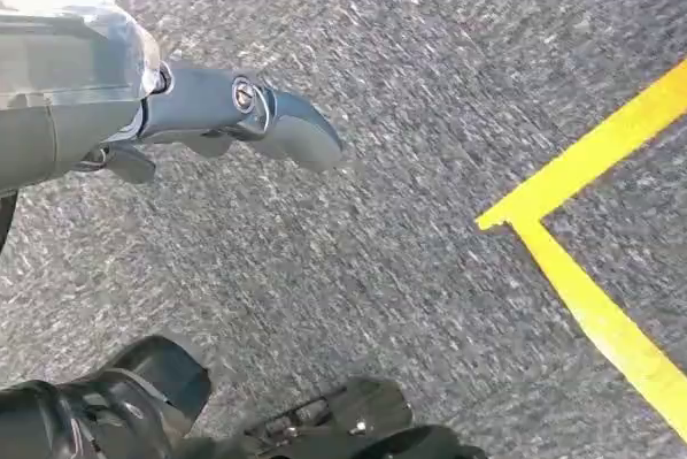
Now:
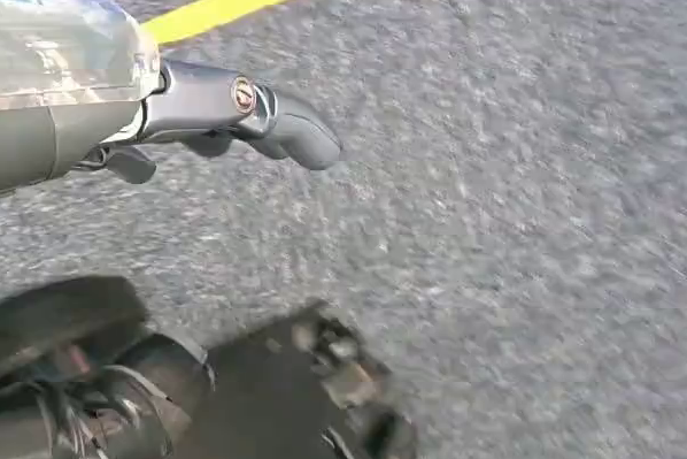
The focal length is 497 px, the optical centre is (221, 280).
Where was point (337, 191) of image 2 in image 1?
[451, 274]
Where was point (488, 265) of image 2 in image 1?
[623, 383]
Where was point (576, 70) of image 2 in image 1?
out of view
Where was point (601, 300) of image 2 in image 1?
out of view
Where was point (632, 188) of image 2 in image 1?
out of view
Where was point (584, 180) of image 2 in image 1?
out of view
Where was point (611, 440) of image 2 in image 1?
out of view
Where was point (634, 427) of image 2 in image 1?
out of view
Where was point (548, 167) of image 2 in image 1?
out of view
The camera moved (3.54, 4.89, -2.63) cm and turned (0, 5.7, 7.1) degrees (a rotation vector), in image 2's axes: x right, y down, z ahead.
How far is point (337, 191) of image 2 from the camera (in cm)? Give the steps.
In image 1: (451, 274)
Lens distortion: small
With the camera's turn undone = (451, 274) rotated by (0, -5.7, -7.1) degrees = (391, 250)
Disparity in y = 250 - 191 = 59 px
Pixels from centre = 250 - 280 = -30 px
Depth = (focal length × move down - pixels from centre × move ahead) / disparity = (497 × 4.89 - (-30) × (-2.63)) / 59 = (2430.33 - 78.9) / 59 = 2351.43 / 59 = 39.9 cm
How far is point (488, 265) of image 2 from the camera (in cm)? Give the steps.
In image 1: (623, 383)
Lens distortion: small
With the camera's turn undone = (623, 383) rotated by (0, -5.7, -7.1) degrees = (556, 332)
Disparity in x = 556 - 488 = 68 px
Pixels from centre = 556 - 221 = 335 px
Depth = (focal length × move right - pixels from centre × move ahead) / disparity = (497 × 3.54 - 335 × (-2.63)) / 68 = (1759.38 - (-881.05)) / 68 = 2640.43 / 68 = 38.8 cm
